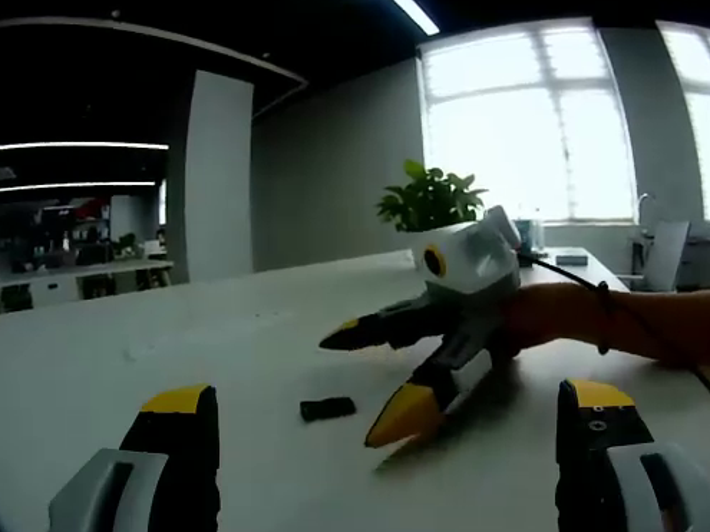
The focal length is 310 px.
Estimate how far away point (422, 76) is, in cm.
247.2
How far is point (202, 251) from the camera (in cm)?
230.0
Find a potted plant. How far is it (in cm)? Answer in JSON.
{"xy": [438, 201], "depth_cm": 93.1}
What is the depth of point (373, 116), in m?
2.703
